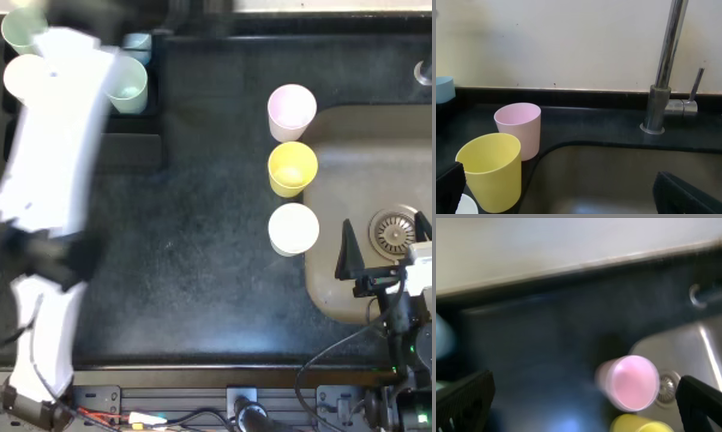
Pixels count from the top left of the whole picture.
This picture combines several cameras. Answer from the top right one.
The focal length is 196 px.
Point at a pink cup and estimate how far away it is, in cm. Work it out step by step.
Pixel: (518, 131)
Edge pixels: (499, 131), (539, 131)
Size in the image = 539 - 499 = 40 px
True size ≈ 6.7 cm
Distance = focal length × true size / size in the image = 196 × 6.7 / 40 = 32.8 cm
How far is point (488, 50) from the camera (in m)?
0.496
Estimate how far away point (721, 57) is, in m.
0.445
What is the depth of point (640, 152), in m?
0.383
